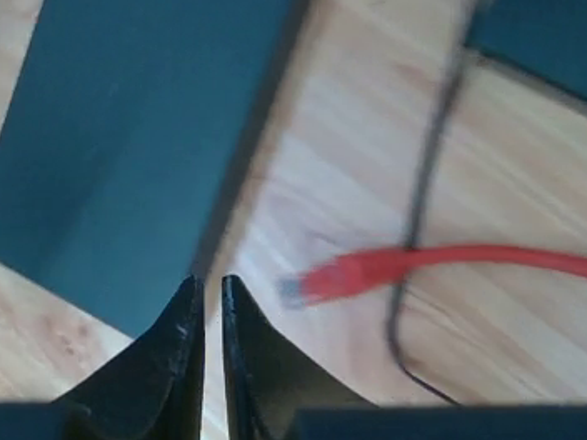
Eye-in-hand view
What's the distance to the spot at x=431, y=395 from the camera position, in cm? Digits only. 23.2
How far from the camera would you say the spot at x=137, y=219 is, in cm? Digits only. 23.4
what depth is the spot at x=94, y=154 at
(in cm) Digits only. 23.8
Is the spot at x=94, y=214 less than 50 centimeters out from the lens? Yes
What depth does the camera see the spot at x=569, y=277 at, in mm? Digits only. 219
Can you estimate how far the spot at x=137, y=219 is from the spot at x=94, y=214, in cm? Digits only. 1.9
